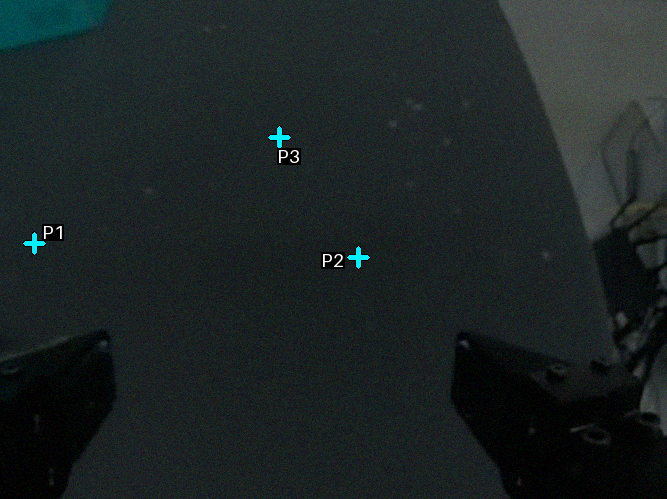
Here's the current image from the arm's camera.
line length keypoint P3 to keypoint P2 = 10.4 centimeters
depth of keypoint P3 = 31.9 centimeters
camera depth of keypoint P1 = 29.1 centimeters
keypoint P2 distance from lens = 28.3 centimeters
